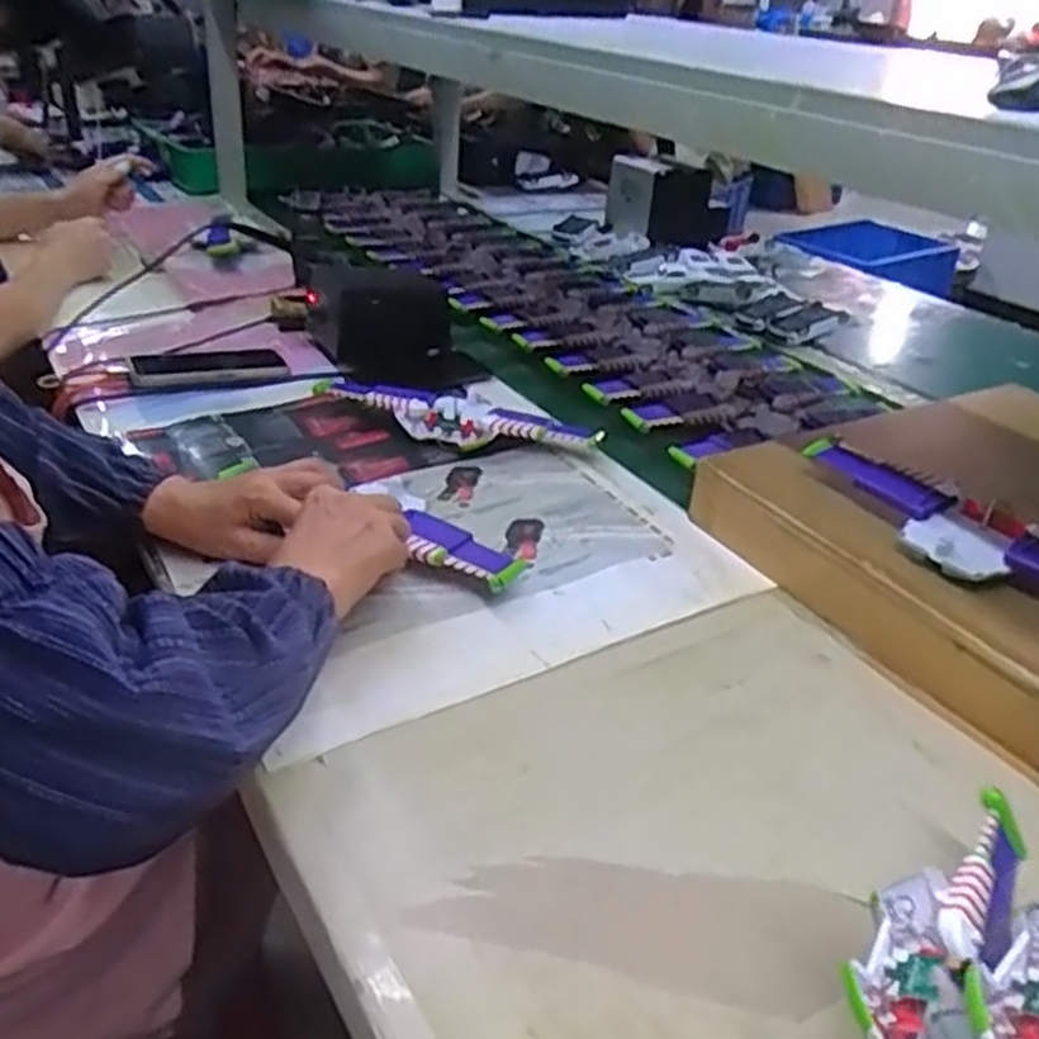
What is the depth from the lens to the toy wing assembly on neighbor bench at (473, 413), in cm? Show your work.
Edges: (313, 390), (596, 448)
Actual span across the view ≈ 29.1 cm
Span in the image = sqrt((596 - 313)^2 + (448 - 390)^2) = 289 px
Focal length ≈ 940 px
Depth = focal length * actual span / span in the image = 940 * 29.1 / 289 = 94.7 cm
